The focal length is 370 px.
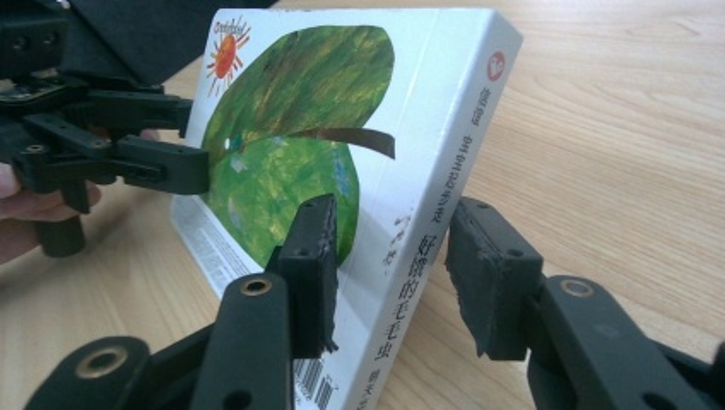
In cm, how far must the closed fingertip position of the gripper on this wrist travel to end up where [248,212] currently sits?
7.0

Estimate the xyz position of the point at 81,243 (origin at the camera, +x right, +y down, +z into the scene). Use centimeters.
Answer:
(-19.1, 2.7, 25.1)

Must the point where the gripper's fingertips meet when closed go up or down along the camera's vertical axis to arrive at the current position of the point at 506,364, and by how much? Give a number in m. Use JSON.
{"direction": "down", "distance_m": 0.044}

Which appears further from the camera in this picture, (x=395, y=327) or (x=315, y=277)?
(x=395, y=327)

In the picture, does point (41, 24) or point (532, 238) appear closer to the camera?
point (532, 238)

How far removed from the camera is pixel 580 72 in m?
0.20

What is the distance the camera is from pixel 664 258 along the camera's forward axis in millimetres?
121

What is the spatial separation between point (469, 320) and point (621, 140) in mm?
126

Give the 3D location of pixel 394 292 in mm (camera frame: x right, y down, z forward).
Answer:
(8, 21, 86)

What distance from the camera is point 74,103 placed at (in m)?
0.21

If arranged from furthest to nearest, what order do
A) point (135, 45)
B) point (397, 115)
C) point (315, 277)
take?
point (135, 45) > point (397, 115) > point (315, 277)

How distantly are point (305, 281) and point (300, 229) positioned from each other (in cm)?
1.4

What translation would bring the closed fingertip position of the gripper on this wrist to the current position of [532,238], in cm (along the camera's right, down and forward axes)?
(5.7, 0.7, 3.0)

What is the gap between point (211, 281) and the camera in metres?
0.18

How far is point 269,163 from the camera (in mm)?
142

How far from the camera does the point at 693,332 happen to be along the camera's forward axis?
0.11m

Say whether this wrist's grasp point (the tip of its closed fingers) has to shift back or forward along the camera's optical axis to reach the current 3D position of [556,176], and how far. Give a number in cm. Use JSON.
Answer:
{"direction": "forward", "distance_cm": 4.5}

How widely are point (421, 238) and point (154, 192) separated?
0.26 m

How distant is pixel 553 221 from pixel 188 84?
16.14 inches

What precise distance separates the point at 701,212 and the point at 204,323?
0.669 feet

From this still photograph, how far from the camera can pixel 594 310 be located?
0.199 ft

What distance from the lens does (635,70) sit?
0.18 meters

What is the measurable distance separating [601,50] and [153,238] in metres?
0.29

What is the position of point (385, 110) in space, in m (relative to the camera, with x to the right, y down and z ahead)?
(0.006, -0.023, 0.091)

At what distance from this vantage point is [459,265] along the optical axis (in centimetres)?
8.7

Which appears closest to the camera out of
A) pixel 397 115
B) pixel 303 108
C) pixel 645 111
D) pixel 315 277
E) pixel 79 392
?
pixel 79 392

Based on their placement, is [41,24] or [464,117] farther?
[41,24]
